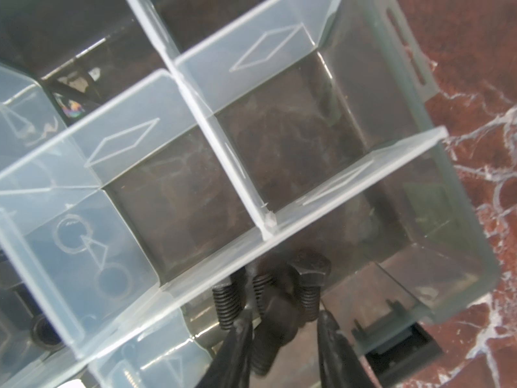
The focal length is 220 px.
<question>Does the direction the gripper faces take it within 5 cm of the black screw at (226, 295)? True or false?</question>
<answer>true</answer>
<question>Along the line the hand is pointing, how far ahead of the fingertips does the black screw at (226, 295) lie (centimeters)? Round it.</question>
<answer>2 cm</answer>
